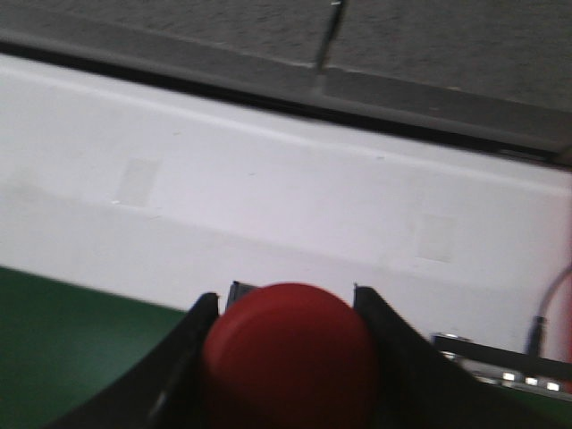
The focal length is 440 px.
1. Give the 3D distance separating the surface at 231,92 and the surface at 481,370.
It's about 31.6 cm.
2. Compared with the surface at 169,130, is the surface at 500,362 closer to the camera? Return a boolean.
True
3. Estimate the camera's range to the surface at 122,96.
About 43.9 cm.
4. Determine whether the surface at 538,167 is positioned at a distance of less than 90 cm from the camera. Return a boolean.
True
